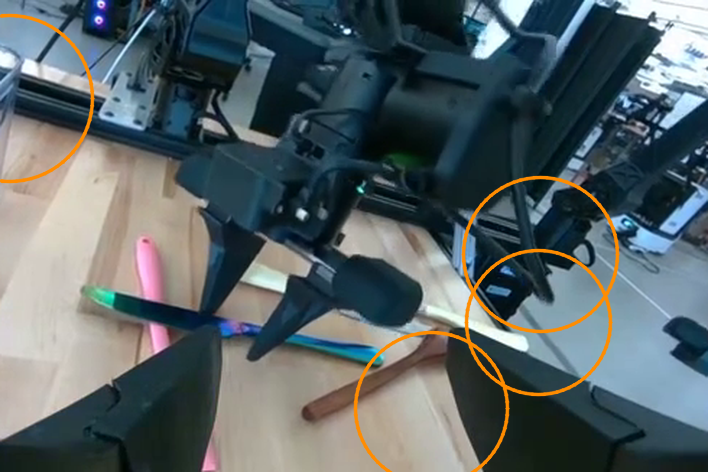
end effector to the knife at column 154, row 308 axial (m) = 0.190
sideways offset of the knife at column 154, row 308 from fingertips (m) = 0.106 to the left
